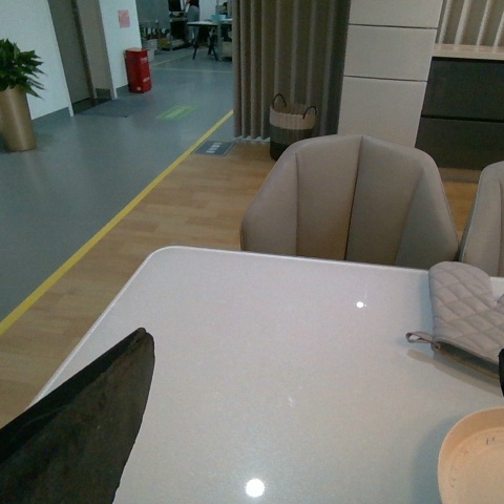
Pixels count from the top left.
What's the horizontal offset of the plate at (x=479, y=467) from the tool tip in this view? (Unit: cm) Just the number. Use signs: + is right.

19.6

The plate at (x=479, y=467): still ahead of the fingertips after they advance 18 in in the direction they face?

no

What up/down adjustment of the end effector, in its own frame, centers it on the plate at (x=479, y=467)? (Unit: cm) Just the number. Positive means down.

34.3

